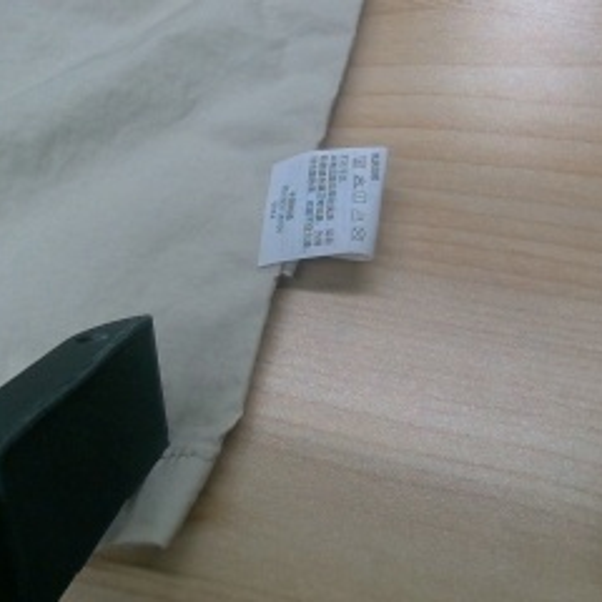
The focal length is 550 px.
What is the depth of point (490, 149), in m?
0.129
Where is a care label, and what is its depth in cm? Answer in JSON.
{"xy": [322, 206], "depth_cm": 12.0}
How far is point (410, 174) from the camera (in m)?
0.127
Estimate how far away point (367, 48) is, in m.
0.144
